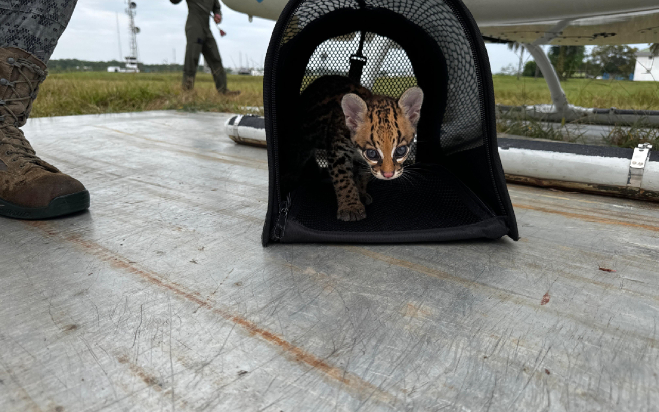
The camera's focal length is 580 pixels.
The point at (352, 324) lies at a distance from the metal clamp @ (638, 165) of about 0.509 m.
In camera coordinates, the ocelot kitten has a depth of 0.699 m.
The metal clamp @ (638, 165) appears at a camera distance of 0.768 m.
From the lens, the carrier floor mat is about 0.718 m away.
Of the point at (465, 238) and the point at (352, 324), the camera is closer to the point at (352, 324).
From where the picture was taken, the point at (471, 243) is about 0.630 m away.
